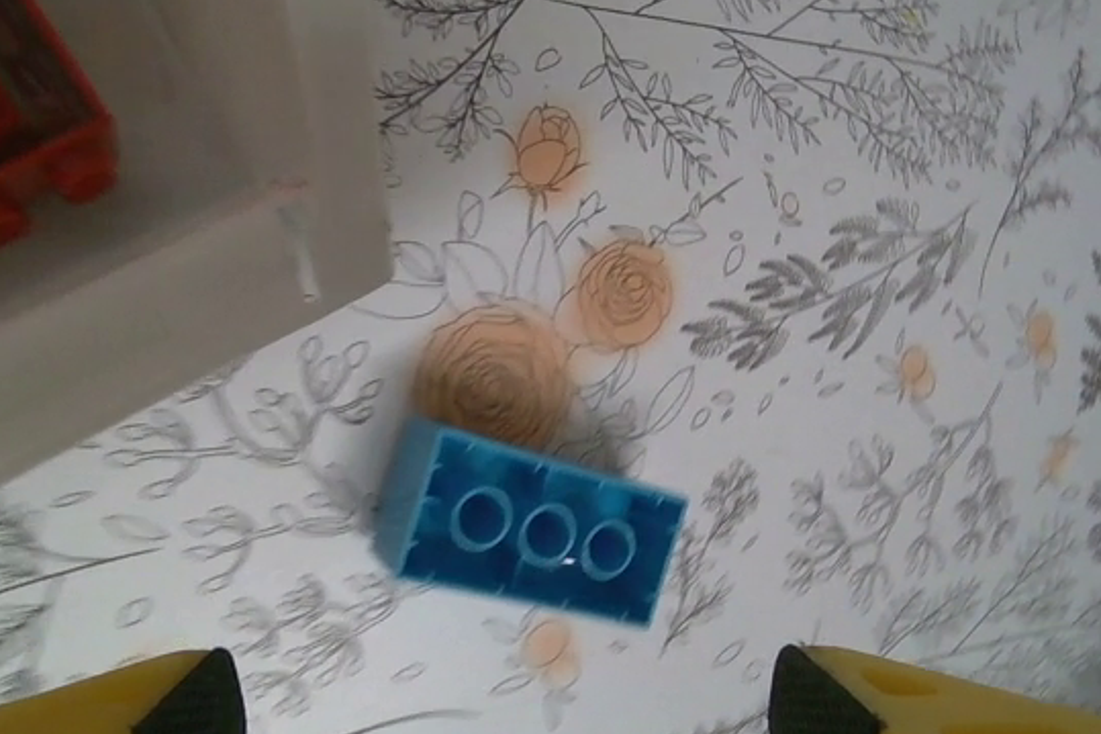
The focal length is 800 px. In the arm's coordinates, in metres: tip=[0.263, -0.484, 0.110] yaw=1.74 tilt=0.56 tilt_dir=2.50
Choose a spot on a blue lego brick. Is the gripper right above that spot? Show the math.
Blue lego brick: pixel (487, 516)
Going straight down, the gripper lands at: (336, 525)
Gap right in the picture: about 0.028 m
Gap up in the picture: about 0.003 m
Picture right, in the arm's axes = (cos(yaw), sin(yaw)) = (cos(1.74), sin(1.74)) = (-0.168, 0.986)
Picture up, in the arm's axes = (-sin(yaw), cos(yaw)) = (-0.986, -0.168)
Move = gap right * picture right + gap up * picture up = 0.028 * (-0.168, 0.986) + 0.003 * (-0.986, -0.168) = (-0.008, 0.027) m
Target = tip + move = (0.263, -0.484) + (-0.008, 0.027) = (0.255, -0.457) m
Distance to move = sqrt((-0.008)^2 + 0.027^2) = 0.028 m
Lined up (within 0.02 m)? 0.028 >= 0.02, so no
